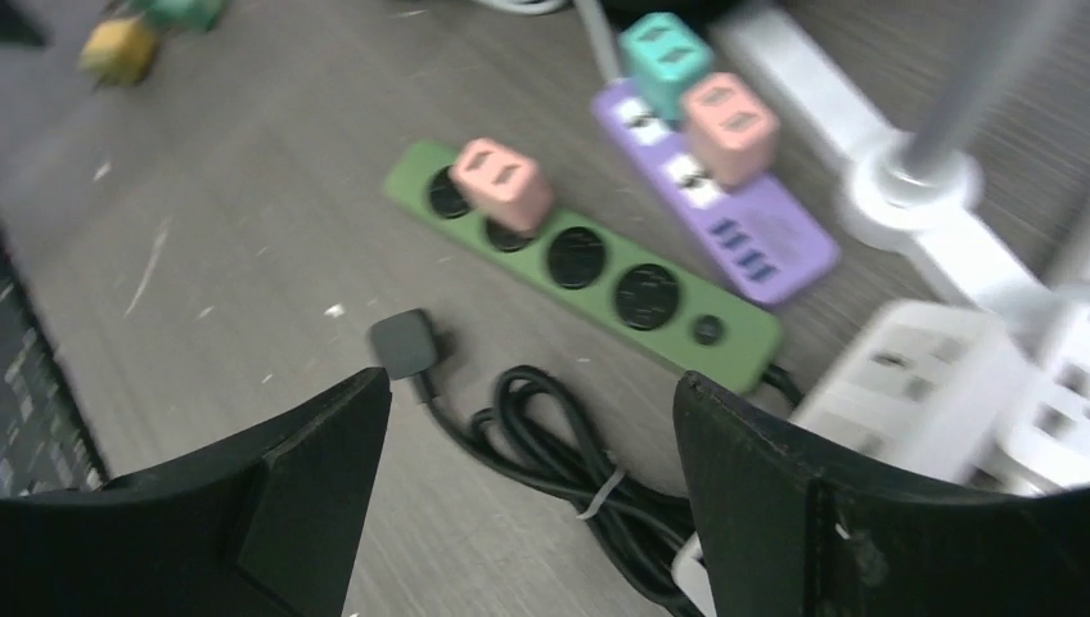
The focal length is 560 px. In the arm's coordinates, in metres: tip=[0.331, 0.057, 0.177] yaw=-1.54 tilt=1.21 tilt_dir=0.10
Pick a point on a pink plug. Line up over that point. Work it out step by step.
Pink plug: pixel (504, 184)
Going straight down, the gripper lands at: (587, 439)
Error right in the picture ≈ -0.030 m
Error up in the picture ≈ 0.117 m
Picture right, in the arm's axes = (cos(yaw), sin(yaw)) = (cos(-1.54), sin(-1.54)) = (0.031, -1.000)
Picture up, in the arm's axes = (-sin(yaw), cos(yaw)) = (1.000, 0.031)
Move = error right × picture right + error up × picture up = -0.030 × (0.031, -1.000) + 0.117 × (1.000, 0.031) = (0.116, 0.034) m
New position = tip + move = (0.331, 0.057) + (0.116, 0.034) = (0.447, 0.091) m
Length of the move = √(0.116² + 0.034²) = 0.121 m
Lined up before the move (within 0.02 m)? 0.121 ≥ 0.02, so no
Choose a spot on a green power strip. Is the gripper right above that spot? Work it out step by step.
Green power strip: pixel (604, 275)
Going straight down, the gripper lands at: (587, 439)
Error right in the picture ≈ 0.013 m
Error up in the picture ≈ 0.085 m
Picture right, in the arm's axes = (cos(yaw), sin(yaw)) = (cos(-1.54), sin(-1.54)) = (0.031, -1.000)
Picture up, in the arm's axes = (-sin(yaw), cos(yaw)) = (1.000, 0.031)
Move = error right × picture right + error up × picture up = 0.013 × (0.031, -1.000) + 0.085 × (1.000, 0.031) = (0.085, -0.010) m
New position = tip + move = (0.331, 0.057) + (0.085, -0.010) = (0.416, 0.047) m
Length of the move = √(0.085² + (-0.010)²) = 0.086 m
Lined up (within 0.02 m)? 0.086 ≥ 0.02, so no
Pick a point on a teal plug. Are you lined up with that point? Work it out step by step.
Teal plug: pixel (665, 49)
Going straight down, the gripper lands at: (587, 439)
Error right in the picture ≈ 0.052 m
Error up in the picture ≈ 0.180 m
Picture right, in the arm's axes = (cos(yaw), sin(yaw)) = (cos(-1.54), sin(-1.54)) = (0.031, -1.000)
Picture up, in the arm's axes = (-sin(yaw), cos(yaw)) = (1.000, 0.031)
Move = error right × picture right + error up × picture up = 0.052 × (0.031, -1.000) + 0.180 × (1.000, 0.031) = (0.182, -0.046) m
New position = tip + move = (0.331, 0.057) + (0.182, -0.046) = (0.513, 0.011) m
Length of the move = √(0.182² + (-0.046)²) = 0.188 m
Lined up (within 0.02 m)? 0.188 ≥ 0.02, so no
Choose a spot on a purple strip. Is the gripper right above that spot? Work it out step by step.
Purple strip: pixel (759, 238)
Going straight down, the gripper lands at: (587, 439)
Error right in the picture ≈ 0.092 m
Error up in the picture ≈ 0.095 m
Picture right, in the arm's axes = (cos(yaw), sin(yaw)) = (cos(-1.54), sin(-1.54)) = (0.031, -1.000)
Picture up, in the arm's axes = (-sin(yaw), cos(yaw)) = (1.000, 0.031)
Move = error right × picture right + error up × picture up = 0.092 × (0.031, -1.000) + 0.095 × (1.000, 0.031) = (0.098, -0.089) m
New position = tip + move = (0.331, 0.057) + (0.098, -0.089) = (0.429, -0.032) m
Length of the move = √(0.098² + (-0.089)²) = 0.132 m
Lined up (within 0.02 m)? 0.132 ≥ 0.02, so no
